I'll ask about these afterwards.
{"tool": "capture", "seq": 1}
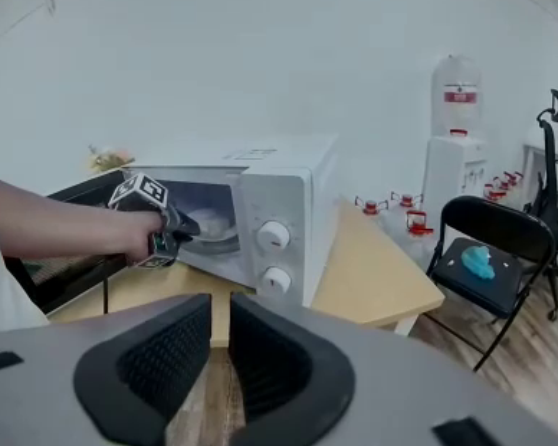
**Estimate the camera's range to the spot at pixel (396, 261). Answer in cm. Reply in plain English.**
The camera is separated from the spot at pixel (396, 261) by 48.3 cm.

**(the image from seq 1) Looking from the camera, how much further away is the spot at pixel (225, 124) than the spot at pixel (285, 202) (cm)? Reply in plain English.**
Compared with the spot at pixel (285, 202), the spot at pixel (225, 124) is farther from the lens by 71.7 cm.

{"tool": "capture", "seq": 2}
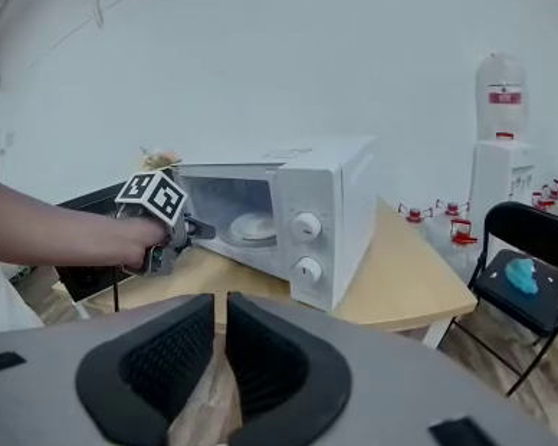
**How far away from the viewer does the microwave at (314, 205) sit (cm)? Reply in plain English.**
From the lens, the microwave at (314, 205) is about 29.8 cm away.

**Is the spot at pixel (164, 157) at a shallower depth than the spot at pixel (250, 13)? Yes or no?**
yes

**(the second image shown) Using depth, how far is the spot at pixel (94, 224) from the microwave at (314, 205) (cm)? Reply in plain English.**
distance from the spot at pixel (94, 224) to the microwave at (314, 205) is roughly 29.9 cm

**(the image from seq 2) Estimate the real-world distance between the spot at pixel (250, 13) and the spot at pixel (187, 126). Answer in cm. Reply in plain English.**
Taking depth into account, the spot at pixel (250, 13) and the spot at pixel (187, 126) are 71.9 cm apart.

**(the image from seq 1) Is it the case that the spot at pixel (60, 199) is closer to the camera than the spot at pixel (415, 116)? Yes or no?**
yes

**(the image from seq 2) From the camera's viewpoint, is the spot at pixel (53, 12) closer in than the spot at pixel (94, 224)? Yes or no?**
no

